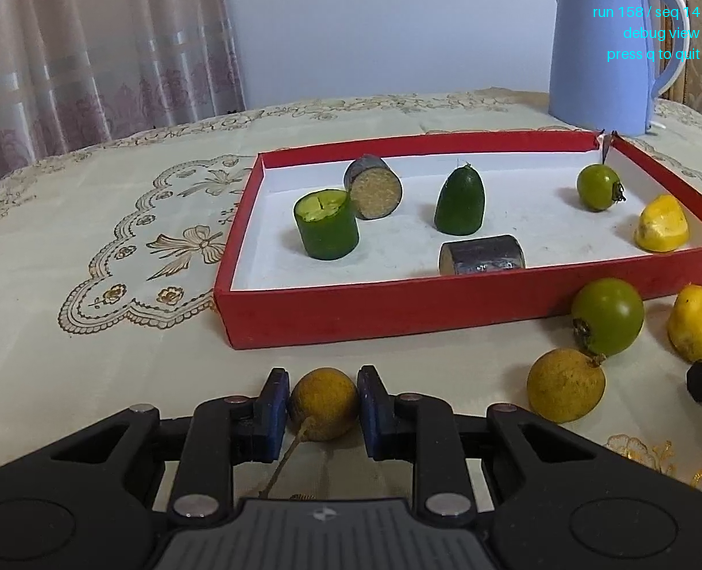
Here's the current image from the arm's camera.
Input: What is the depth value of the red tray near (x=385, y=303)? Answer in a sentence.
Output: From the viewpoint of this photo, the red tray near (x=385, y=303) is 7.1 inches away.
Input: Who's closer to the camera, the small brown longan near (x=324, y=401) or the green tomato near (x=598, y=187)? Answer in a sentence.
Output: Between the small brown longan near (x=324, y=401) and the green tomato near (x=598, y=187), the one that comes first in depth is the small brown longan.
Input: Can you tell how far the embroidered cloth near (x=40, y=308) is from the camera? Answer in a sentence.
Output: The picture puts the embroidered cloth near (x=40, y=308) at a depth of 9.1 inches.
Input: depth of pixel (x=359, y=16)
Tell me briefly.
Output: From the lens, pixel (x=359, y=16) is about 41.2 inches away.
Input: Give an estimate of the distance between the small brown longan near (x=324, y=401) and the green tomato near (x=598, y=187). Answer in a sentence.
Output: A string stretched from the small brown longan near (x=324, y=401) to the green tomato near (x=598, y=187) would measure 9.9 inches.
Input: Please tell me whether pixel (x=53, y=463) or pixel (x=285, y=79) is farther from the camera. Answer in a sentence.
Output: Looking at pixel (x=53, y=463) and pixel (x=285, y=79), the one further back is pixel (x=285, y=79).
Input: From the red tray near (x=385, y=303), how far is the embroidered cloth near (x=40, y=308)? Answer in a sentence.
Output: Between the red tray near (x=385, y=303) and the embroidered cloth near (x=40, y=308), the distance is 8.9 inches.
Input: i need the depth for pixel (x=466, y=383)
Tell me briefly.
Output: The camera is separated from pixel (x=466, y=383) by 6.6 inches.
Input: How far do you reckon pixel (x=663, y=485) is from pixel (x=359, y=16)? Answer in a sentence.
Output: Taking depth into account, pixel (x=663, y=485) and pixel (x=359, y=16) are 49.9 inches apart.
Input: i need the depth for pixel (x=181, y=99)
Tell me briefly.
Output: Measured from the camera, pixel (x=181, y=99) is 43.2 inches away.
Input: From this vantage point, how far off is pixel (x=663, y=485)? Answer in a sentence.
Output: The estimated depth of pixel (x=663, y=485) from the camera is 2.2 inches.
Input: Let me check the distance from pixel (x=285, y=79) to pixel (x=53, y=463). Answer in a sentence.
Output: The vector from pixel (x=285, y=79) to pixel (x=53, y=463) has a length of 52.6 inches.
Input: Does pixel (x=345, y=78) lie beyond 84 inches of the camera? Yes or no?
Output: No.
